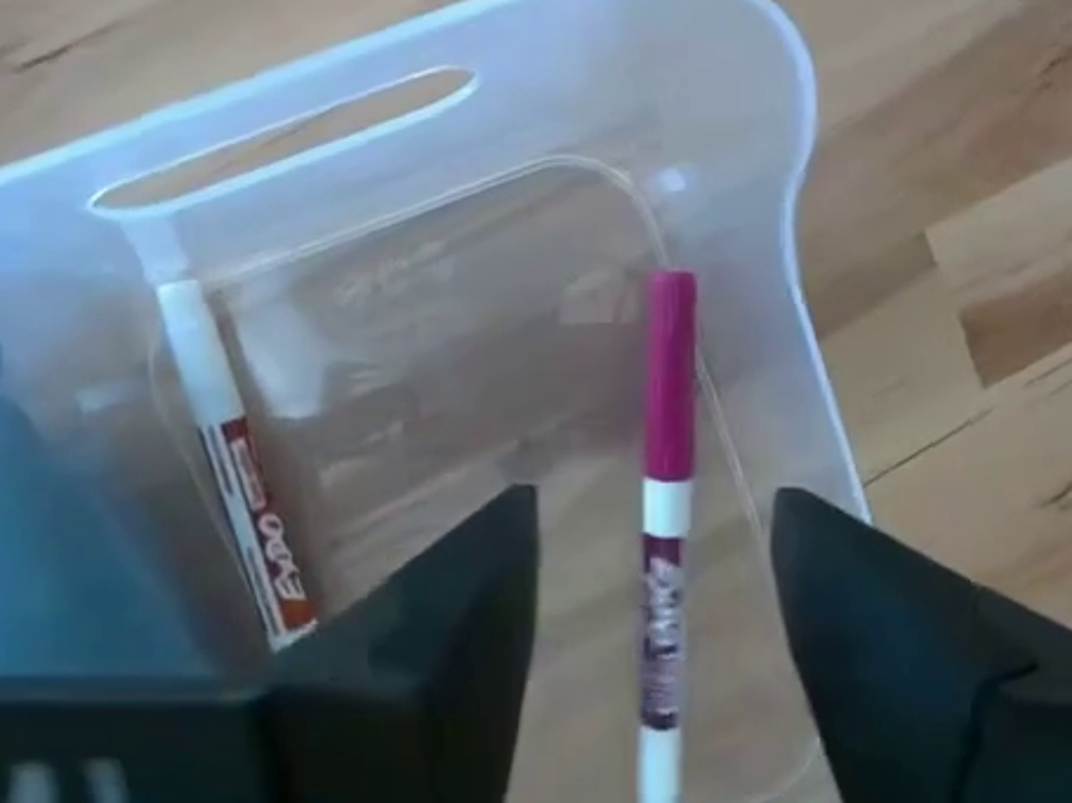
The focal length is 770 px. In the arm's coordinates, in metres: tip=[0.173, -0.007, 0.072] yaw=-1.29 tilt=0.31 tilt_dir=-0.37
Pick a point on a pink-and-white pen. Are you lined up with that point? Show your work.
Pink-and-white pen: pixel (675, 286)
Where the gripper would land: (584, 443)
Gap right in the image ≈ 0.017 m
Gap up in the image ≈ 0.037 m
Image right, in the arm's axes = (cos(yaw), sin(yaw)) = (cos(-1.29), sin(-1.29)) = (0.277, -0.961)
Image up, in the arm's axes = (-sin(yaw), cos(yaw)) = (0.961, 0.277)
Move = gap right × image right + gap up × image up = 0.017 × (0.277, -0.961) + 0.037 × (0.961, 0.277) = (0.040, -0.006) m
Goal = tip + move = (0.173, -0.007) + (0.040, -0.006) = (0.213, -0.013) m
Length of the move = √(0.040² + (-0.006)²) = 0.040 m
Lined up (within 0.02 m)? 0.040 ≥ 0.02, so no
